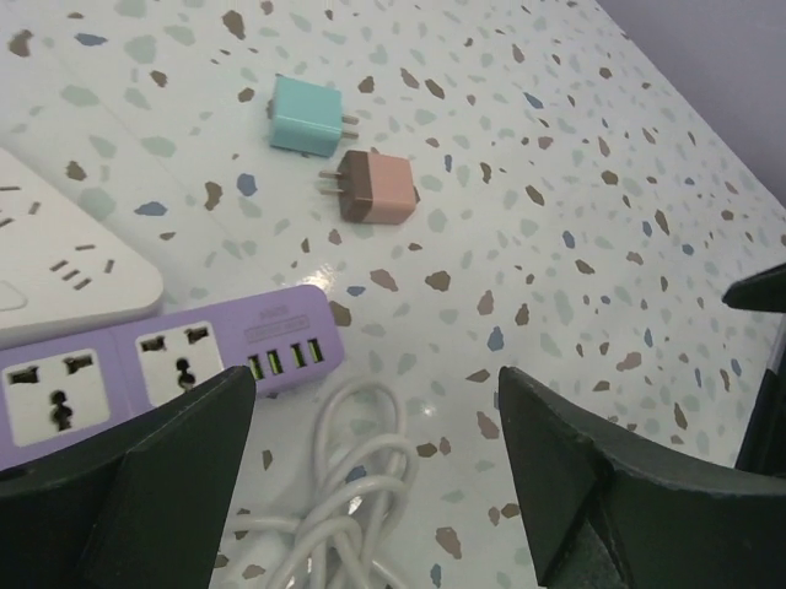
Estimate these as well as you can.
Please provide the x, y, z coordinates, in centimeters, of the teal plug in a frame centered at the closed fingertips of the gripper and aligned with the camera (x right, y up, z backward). (-5.0, 13.7, -14.9)
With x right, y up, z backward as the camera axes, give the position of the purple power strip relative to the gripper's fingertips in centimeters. (-5.4, 0.6, -9.6)
